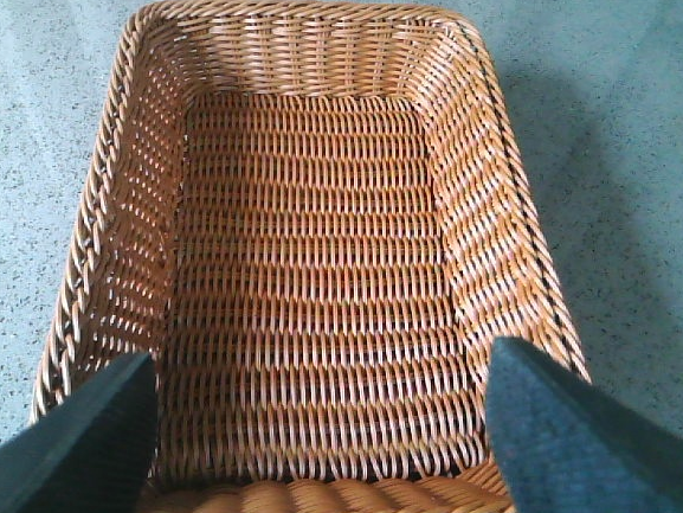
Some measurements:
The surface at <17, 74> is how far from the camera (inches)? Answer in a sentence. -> The surface at <17, 74> is at a depth of 17.3in.
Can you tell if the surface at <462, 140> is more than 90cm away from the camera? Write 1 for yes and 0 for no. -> 0
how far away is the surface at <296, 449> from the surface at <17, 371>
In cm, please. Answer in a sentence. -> The actual distance between the surface at <17, 371> and the surface at <296, 449> is close to 16.0cm.
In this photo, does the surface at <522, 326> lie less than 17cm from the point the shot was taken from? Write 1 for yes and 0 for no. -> 0
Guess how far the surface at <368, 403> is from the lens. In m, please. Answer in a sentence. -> The surface at <368, 403> is at a depth of 0.311m.
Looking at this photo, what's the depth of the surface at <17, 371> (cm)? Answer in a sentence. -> The surface at <17, 371> appears at a camera distance of 32.1cm.
